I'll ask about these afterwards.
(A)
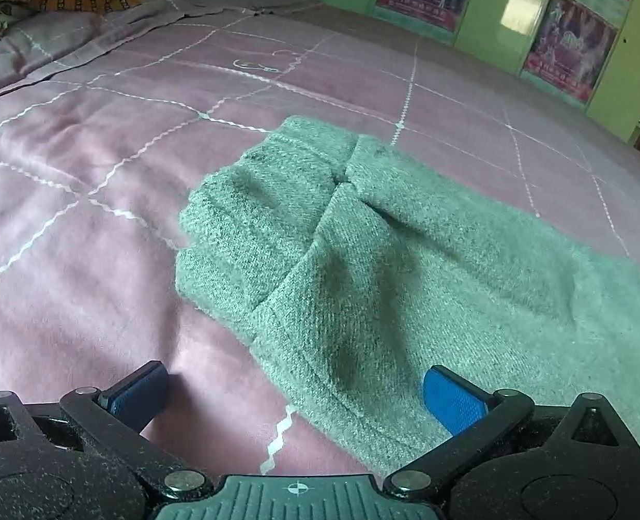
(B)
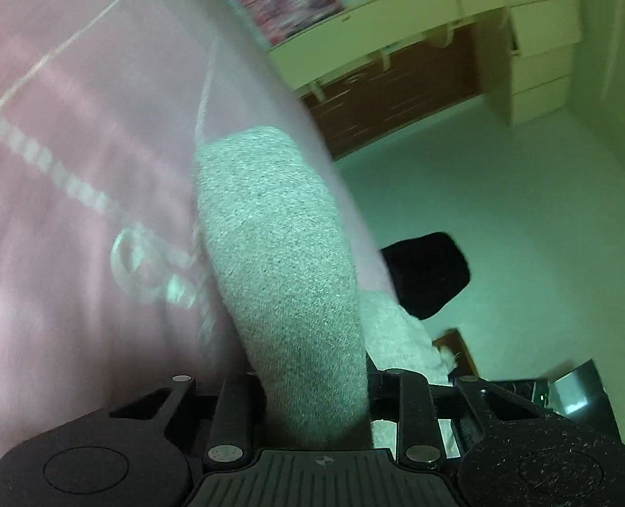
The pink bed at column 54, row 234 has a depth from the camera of 106mm.
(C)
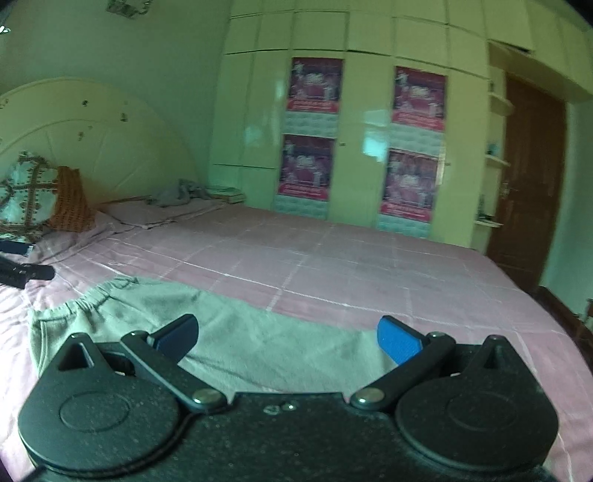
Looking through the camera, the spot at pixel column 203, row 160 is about 2066mm away.
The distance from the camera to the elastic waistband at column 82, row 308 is 436mm.
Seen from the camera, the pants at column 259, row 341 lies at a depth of 465mm.
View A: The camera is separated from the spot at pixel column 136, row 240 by 177mm.
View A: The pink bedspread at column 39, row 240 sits 161mm from the camera.
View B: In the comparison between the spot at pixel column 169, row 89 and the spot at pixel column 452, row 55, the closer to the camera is the spot at pixel column 169, row 89.
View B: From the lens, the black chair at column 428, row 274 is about 2340mm away.
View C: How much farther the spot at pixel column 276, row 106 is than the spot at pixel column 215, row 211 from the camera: 394mm.
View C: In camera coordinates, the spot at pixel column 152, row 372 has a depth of 63mm.
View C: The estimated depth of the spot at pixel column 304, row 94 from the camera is 1804mm.
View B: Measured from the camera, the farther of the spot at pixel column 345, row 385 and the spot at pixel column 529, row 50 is the spot at pixel column 529, row 50.
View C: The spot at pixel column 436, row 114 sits 1594mm from the camera.
